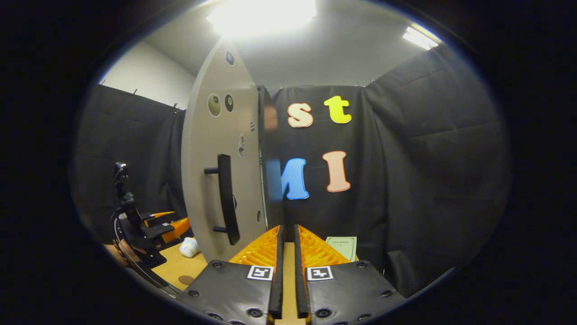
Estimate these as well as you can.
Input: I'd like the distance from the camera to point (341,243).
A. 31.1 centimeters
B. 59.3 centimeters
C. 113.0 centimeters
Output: B
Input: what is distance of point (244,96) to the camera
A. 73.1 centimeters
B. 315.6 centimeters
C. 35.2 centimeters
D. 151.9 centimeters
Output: C
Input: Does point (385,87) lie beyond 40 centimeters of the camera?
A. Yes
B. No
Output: A
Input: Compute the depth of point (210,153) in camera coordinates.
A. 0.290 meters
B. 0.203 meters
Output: B
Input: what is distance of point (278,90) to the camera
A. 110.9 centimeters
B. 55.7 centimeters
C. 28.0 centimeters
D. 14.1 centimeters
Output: A
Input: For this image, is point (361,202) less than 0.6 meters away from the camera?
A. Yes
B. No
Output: B
